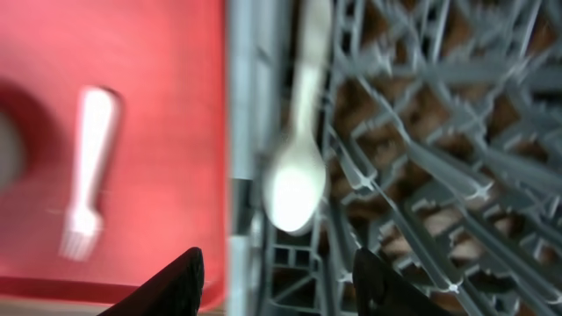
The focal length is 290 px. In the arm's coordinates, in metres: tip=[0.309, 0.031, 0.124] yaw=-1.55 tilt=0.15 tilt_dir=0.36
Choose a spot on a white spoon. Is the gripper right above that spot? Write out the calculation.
White spoon: pixel (299, 167)
Spot straight below the gripper: (285, 183)
Error right in the picture ≈ 0.007 m
Error up in the picture ≈ 0.008 m
Picture right, in the arm's axes = (cos(yaw), sin(yaw)) = (cos(-1.55), sin(-1.55)) = (0.021, -1.000)
Picture up, in the arm's axes = (-sin(yaw), cos(yaw)) = (1.000, 0.021)
Move = error right · picture right + error up · picture up = 0.007 · (0.021, -1.000) + 0.008 · (1.000, 0.021) = (0.008, -0.007) m
Target = tip + move = (0.309, 0.031) + (0.008, -0.007) = (0.317, 0.024) m
Distance to move = √(0.008² + (-0.007)²) = 0.011 m
Lined up (within 0.02 m)? 0.011 < 0.02, so yes
